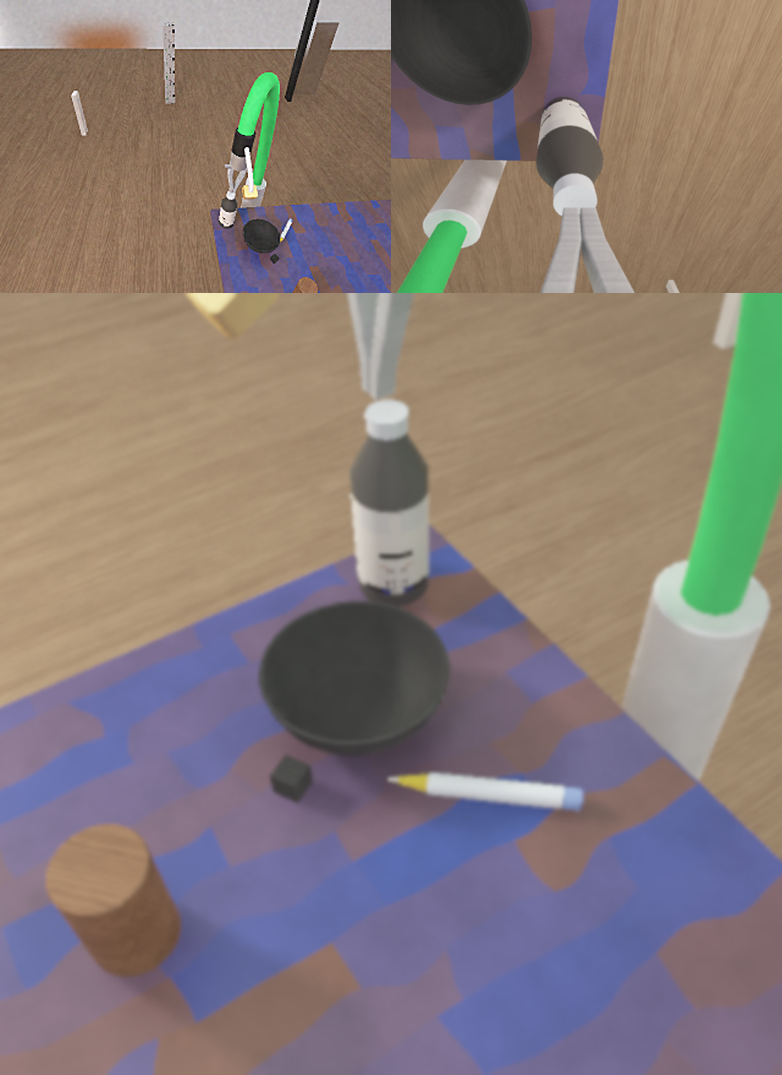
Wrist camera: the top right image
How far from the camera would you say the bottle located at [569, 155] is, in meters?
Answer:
0.166 meters
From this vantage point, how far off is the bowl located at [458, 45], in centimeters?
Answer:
23.0 centimeters
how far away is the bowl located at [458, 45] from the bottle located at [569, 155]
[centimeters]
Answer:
18.8 centimeters
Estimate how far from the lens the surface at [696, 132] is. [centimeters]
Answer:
131.7 centimeters
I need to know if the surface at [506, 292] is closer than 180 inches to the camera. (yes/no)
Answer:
yes
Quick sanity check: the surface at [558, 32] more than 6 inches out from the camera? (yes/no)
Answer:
yes
